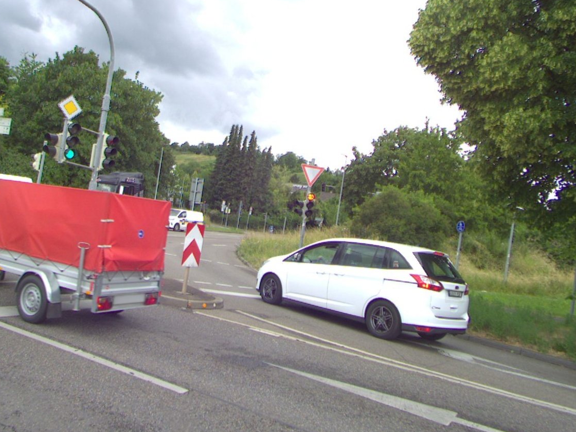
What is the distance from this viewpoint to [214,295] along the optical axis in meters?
10.4

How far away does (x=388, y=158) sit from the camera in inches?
1766

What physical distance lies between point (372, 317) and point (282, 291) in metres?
2.31

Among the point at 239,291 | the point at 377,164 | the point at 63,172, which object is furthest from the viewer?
the point at 63,172

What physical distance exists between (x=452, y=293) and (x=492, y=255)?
72.3 ft

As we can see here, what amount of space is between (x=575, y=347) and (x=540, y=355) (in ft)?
2.12

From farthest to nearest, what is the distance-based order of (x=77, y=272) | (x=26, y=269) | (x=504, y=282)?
1. (x=504, y=282)
2. (x=26, y=269)
3. (x=77, y=272)

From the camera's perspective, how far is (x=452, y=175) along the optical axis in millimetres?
34843

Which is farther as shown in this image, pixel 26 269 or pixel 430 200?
pixel 430 200

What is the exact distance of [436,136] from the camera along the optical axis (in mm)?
36786

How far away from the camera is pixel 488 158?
42.7 feet

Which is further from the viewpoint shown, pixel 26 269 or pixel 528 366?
pixel 528 366

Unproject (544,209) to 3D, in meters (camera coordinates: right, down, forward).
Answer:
(5.86, -0.14, 12.59)

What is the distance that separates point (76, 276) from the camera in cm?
559

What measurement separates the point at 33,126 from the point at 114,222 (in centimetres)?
5367

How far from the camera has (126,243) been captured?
209 inches

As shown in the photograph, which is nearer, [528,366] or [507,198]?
[528,366]

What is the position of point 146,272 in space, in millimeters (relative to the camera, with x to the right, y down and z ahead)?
(-1593, 613, 5552)

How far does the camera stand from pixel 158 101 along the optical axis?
61.2 metres

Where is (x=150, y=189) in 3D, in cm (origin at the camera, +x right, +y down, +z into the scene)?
(-1772, -335, 6379)

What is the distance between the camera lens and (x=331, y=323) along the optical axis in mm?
9690

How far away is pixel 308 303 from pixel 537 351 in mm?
4465

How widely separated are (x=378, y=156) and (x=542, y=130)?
35610mm
